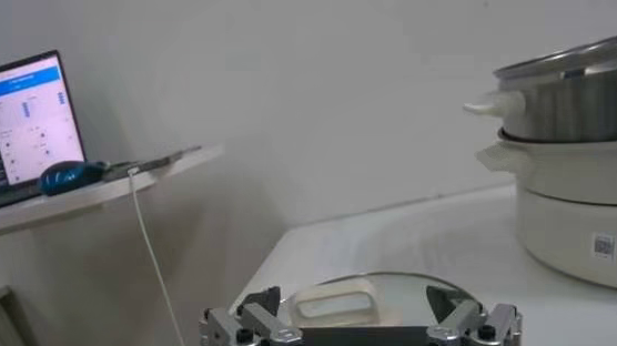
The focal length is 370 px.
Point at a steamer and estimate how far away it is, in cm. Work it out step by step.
Location: (598, 199)
Edge pixels: (575, 48), (575, 277)
Span in pixels = 277 - 48 = 229 px
Actual span ≈ 21.3 cm
Depth = focal length * actual span / span in pixels = 370 * 21.3 / 229 = 34.4 cm
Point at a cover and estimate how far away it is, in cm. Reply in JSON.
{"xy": [354, 291], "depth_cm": 34.2}
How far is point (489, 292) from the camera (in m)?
0.392
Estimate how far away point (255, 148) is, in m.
0.750
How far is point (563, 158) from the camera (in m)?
0.326
